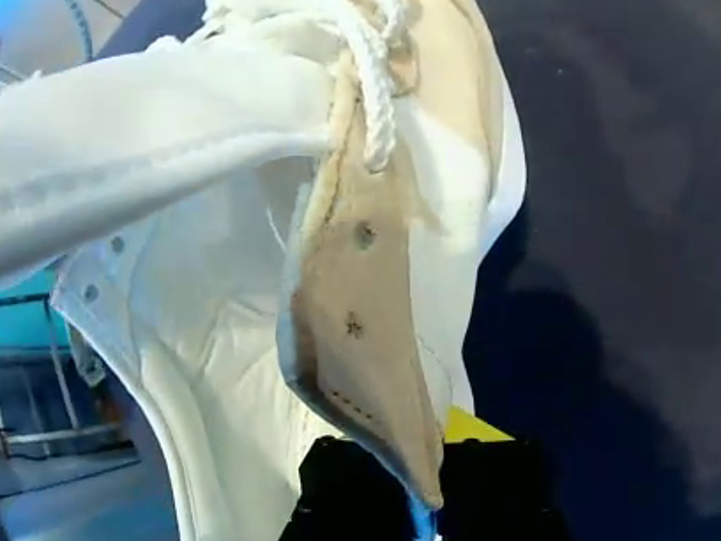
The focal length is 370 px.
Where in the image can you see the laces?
(359, 9)

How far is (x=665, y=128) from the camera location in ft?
0.571

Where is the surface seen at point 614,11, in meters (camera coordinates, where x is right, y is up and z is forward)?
(0.189, 0.209, 0.189)

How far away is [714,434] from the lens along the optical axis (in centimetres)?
14.2

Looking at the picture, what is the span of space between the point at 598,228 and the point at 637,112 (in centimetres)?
9.3

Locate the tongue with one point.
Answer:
(69,167)

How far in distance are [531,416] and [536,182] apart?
14.6cm

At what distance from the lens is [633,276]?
7.08 inches

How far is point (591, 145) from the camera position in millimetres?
196

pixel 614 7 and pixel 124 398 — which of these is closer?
pixel 614 7

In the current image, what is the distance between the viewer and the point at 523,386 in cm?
20.2

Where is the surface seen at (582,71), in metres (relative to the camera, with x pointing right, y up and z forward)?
(0.149, 0.142, 0.199)

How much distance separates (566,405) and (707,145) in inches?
8.10

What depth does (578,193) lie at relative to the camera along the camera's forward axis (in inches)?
7.78

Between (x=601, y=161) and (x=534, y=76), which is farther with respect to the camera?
(x=534, y=76)

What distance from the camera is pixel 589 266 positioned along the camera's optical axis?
0.192 m

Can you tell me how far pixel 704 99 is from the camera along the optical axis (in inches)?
6.28

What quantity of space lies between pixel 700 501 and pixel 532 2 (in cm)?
40.4
